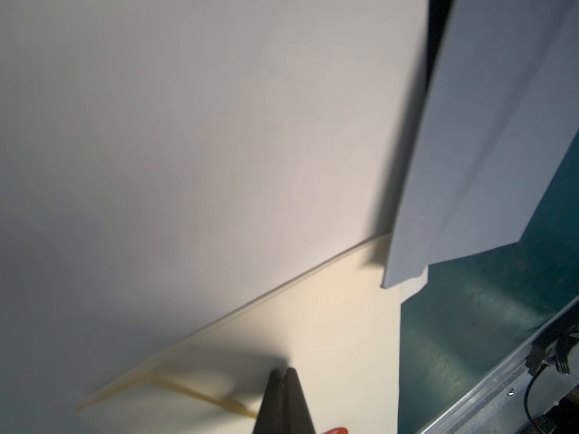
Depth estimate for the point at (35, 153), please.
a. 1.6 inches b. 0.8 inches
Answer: a
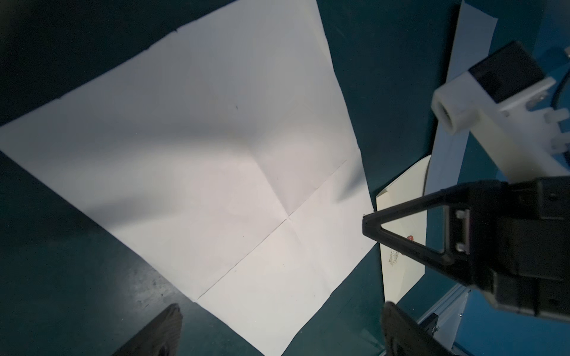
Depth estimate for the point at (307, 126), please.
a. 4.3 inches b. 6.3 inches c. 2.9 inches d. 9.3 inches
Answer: b
